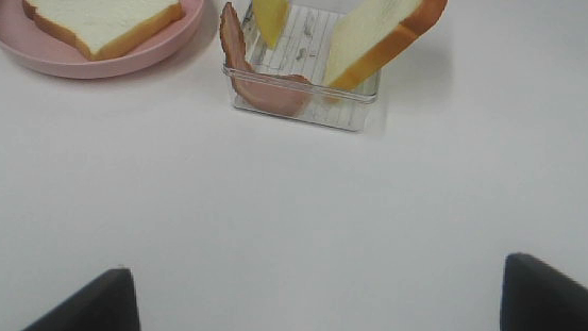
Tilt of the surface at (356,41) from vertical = 34 degrees
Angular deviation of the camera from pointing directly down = 39 degrees
